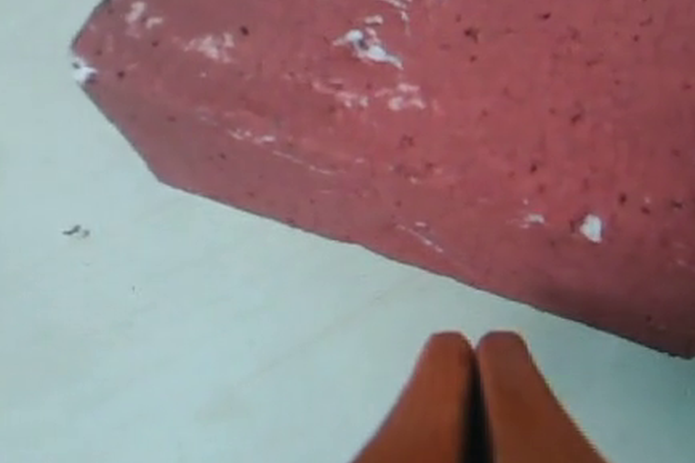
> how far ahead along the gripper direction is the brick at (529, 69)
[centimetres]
2.9
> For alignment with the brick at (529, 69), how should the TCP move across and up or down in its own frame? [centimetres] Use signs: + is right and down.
(0.9, -4.4)
